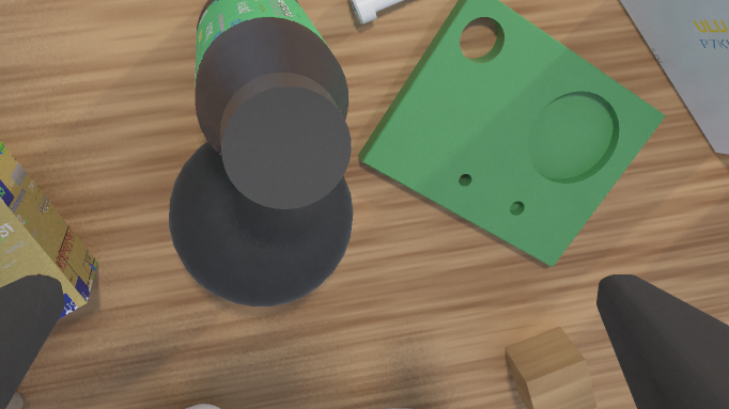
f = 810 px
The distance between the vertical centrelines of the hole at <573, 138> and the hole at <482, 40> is 6.0 cm.
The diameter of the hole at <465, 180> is 0.6 cm.
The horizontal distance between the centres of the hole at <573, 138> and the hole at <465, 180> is 4.9 cm.
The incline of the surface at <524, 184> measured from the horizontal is 0°.
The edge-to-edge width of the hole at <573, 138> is 4.0 cm.
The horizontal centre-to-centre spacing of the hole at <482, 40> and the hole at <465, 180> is 5.8 cm.
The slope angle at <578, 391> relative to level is 0°.
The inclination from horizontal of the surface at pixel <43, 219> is 90°.
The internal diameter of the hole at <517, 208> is 0.7 cm.
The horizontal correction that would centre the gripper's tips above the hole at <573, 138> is 13.5 cm.
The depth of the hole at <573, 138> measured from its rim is 0.6 cm.
